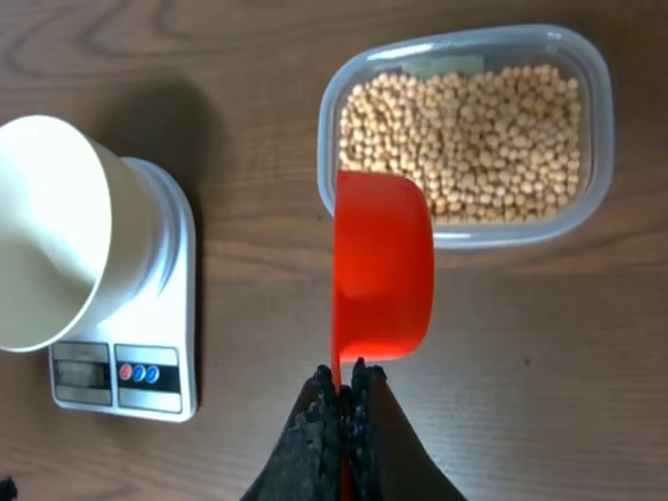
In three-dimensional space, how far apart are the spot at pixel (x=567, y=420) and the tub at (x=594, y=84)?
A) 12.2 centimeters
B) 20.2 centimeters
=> B
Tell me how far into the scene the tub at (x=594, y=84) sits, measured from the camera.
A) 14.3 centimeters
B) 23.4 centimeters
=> B
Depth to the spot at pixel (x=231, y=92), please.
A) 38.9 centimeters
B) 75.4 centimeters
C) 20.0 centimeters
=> A
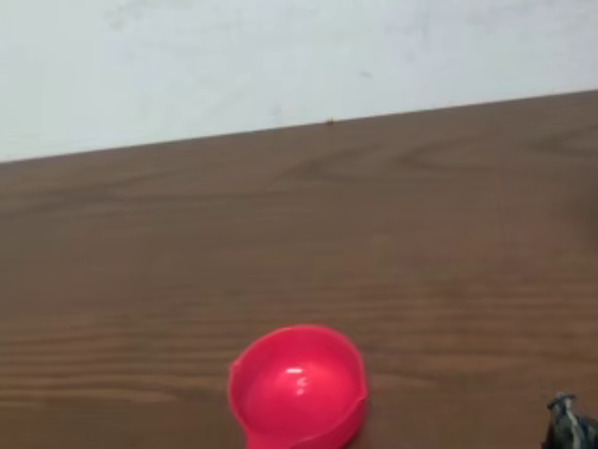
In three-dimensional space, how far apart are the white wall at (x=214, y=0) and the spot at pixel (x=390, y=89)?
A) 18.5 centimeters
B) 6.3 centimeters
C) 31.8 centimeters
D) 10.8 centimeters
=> A
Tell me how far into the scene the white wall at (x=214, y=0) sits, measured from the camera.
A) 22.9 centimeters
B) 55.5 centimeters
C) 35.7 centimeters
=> B
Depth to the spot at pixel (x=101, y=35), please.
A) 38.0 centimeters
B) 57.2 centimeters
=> B
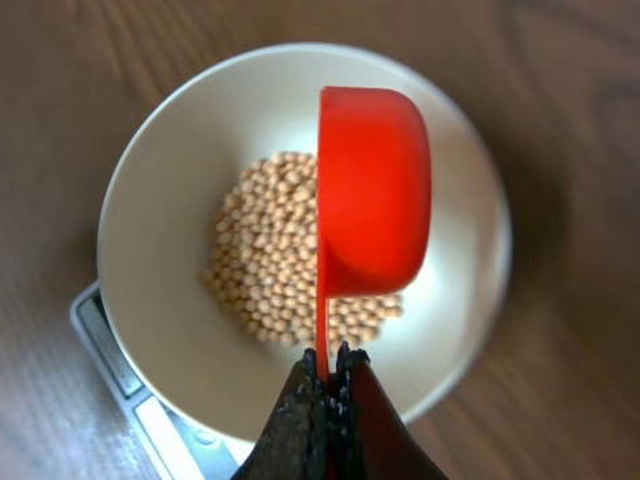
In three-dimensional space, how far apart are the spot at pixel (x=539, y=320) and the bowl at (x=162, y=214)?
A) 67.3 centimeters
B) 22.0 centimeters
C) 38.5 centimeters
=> B
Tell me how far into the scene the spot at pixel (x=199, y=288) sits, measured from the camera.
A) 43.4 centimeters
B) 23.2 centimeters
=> B
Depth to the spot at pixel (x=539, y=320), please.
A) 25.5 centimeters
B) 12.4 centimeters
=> A
